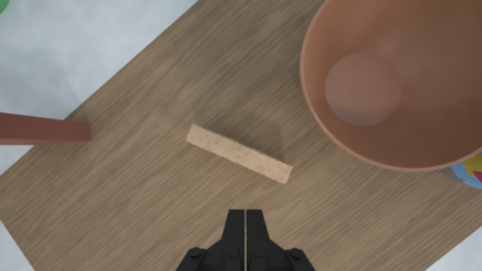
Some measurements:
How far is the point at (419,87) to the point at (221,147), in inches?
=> 8.4in
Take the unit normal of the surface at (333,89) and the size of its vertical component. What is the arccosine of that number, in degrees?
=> 0°
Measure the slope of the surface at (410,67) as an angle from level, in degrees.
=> 45°
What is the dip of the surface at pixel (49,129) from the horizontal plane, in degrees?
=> 90°
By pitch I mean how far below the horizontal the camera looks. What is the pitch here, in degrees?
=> 85°
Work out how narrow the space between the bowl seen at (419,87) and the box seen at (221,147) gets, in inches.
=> 1.5in
